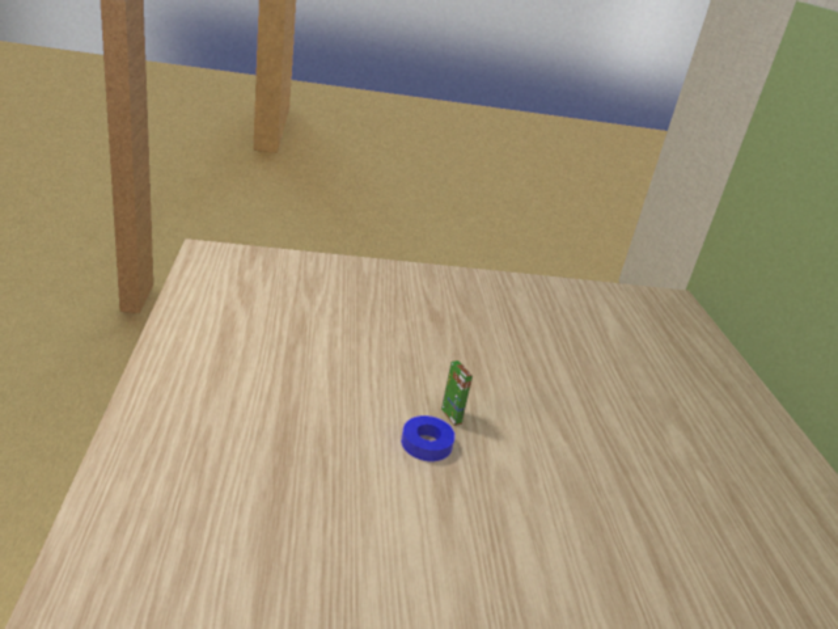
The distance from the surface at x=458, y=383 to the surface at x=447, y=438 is 7.4 centimetres.
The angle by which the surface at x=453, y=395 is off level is 89 degrees.
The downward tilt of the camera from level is 30 degrees.
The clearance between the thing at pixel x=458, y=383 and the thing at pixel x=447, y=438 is 2.2 centimetres.
